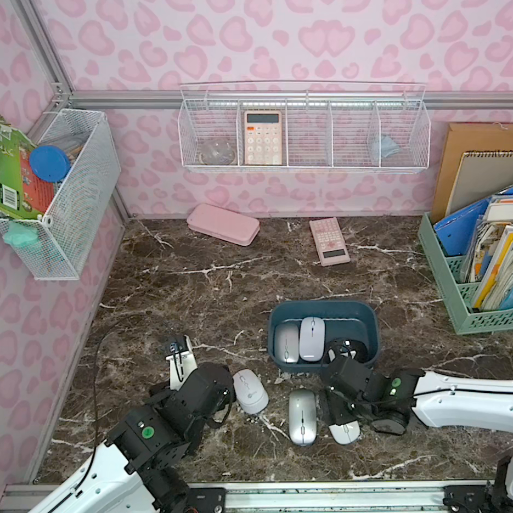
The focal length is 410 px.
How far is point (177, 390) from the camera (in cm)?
69.6
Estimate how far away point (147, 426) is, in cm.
54.0
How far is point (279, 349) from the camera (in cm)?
94.8
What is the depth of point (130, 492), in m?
0.518
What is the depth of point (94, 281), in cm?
111.5
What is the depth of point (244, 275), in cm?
109.4
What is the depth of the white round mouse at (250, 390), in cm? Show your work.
Opposite edges: (243, 368), (258, 413)
Physical size ≈ 10.0 cm
Apparent size = √((258 - 243)² + (413 - 368)²) = 47 px
Distance = focal length × physical size / apparent size = 410 × 10.0 / 47 = 87.2 cm
